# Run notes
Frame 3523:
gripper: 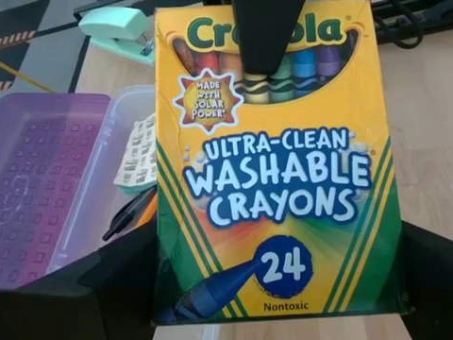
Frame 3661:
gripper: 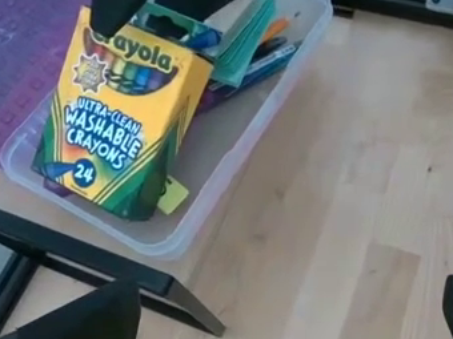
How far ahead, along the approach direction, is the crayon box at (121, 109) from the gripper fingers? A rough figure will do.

0.16 m

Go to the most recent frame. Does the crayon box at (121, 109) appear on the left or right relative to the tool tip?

left

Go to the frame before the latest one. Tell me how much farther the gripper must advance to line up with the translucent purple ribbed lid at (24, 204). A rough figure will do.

0.16 m

